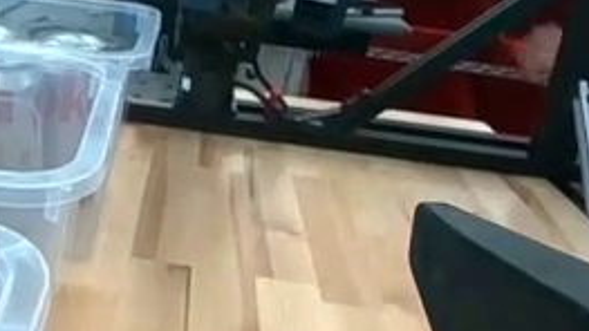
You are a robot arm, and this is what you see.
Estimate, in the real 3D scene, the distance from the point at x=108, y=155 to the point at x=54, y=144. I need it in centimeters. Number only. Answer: 12.1
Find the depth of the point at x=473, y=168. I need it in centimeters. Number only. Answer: 80.5
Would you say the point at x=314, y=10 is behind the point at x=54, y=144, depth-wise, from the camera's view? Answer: Yes
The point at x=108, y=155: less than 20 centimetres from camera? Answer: No
